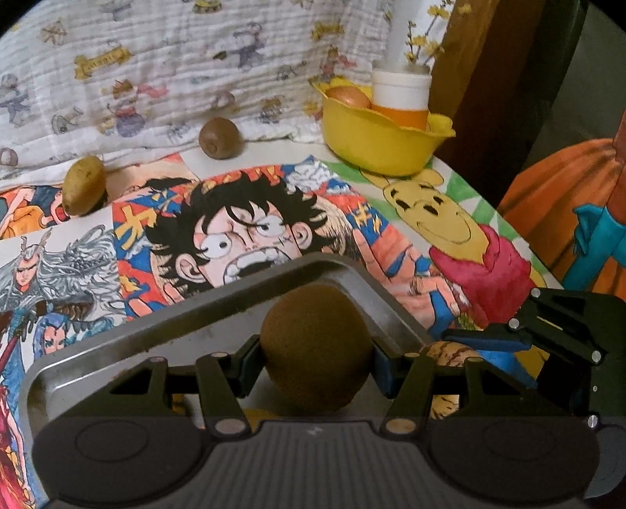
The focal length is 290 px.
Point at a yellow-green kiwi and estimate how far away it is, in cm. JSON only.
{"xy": [316, 340], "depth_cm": 13.1}
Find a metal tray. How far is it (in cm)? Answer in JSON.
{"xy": [216, 320], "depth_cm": 20.4}
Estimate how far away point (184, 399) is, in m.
0.162
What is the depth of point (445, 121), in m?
0.390
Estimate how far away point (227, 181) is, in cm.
30.9
